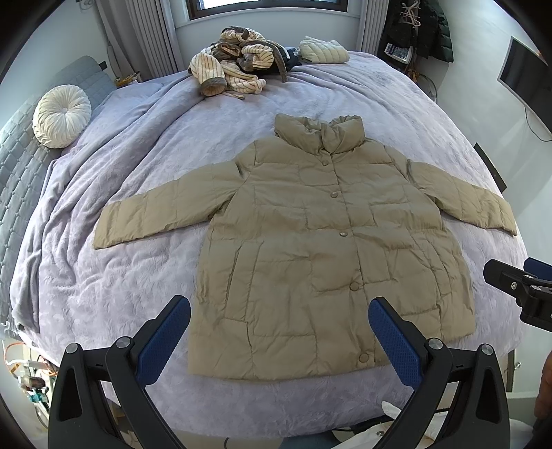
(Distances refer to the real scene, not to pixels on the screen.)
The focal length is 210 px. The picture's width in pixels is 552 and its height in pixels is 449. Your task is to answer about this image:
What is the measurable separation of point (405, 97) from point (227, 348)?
1115 mm

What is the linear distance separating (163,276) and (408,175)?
2.038ft

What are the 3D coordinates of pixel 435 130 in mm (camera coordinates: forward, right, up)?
(583, 596, 400)

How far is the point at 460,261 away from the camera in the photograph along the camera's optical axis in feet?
1.108

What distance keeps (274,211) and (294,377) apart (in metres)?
0.301

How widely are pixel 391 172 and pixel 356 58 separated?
1.124 metres

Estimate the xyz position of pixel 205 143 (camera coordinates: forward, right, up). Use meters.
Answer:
(0.578, -0.227, 0.274)

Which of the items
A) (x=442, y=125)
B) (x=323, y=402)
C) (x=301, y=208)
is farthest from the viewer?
(x=442, y=125)

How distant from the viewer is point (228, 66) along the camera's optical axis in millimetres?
702

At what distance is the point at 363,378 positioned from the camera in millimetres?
270

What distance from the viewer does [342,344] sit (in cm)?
28.1

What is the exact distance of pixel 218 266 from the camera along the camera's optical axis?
36.4 centimetres

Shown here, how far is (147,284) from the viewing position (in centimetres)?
38.0

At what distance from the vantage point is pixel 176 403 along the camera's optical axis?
0.838 feet

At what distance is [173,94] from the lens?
2.121 feet

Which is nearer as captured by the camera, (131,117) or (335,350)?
(335,350)

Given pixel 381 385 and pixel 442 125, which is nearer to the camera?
pixel 381 385

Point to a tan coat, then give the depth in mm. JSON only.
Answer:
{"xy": [321, 249], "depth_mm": 372}
